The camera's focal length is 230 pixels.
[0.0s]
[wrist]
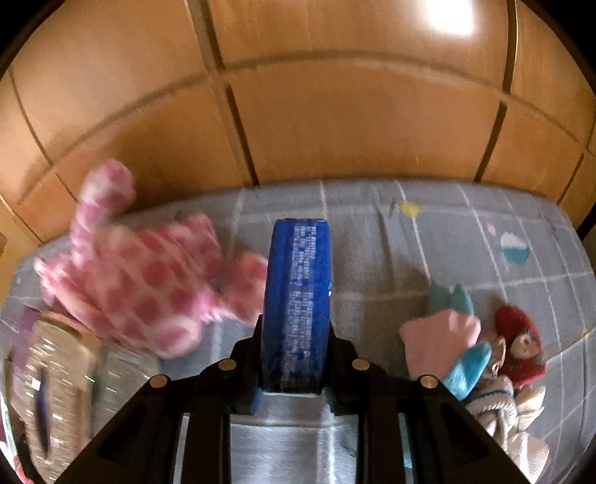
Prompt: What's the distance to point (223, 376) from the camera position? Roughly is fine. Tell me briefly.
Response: 70 mm, roughly.

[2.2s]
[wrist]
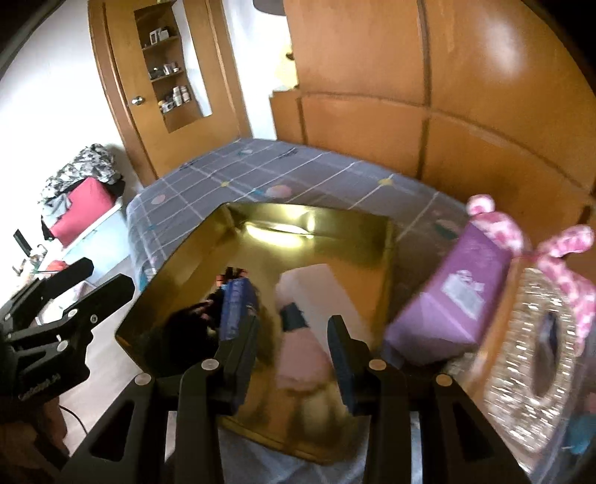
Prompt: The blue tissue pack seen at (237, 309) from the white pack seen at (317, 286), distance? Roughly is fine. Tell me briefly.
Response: Approximately 76 mm.

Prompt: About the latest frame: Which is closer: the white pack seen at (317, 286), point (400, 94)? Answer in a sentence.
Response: The white pack seen at (317, 286) is nearer the lens.

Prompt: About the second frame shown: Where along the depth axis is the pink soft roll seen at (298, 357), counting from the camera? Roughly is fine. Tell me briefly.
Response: Estimated at 182 mm.

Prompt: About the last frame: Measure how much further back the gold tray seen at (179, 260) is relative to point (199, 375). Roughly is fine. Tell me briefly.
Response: by 234 mm

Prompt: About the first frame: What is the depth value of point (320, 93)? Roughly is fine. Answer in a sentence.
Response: It's roughly 216 mm from the lens.

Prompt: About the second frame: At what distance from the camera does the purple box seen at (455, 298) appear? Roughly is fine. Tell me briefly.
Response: Around 131 mm.

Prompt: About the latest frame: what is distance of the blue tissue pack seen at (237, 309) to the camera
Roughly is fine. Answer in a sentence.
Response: It's roughly 205 mm from the lens.

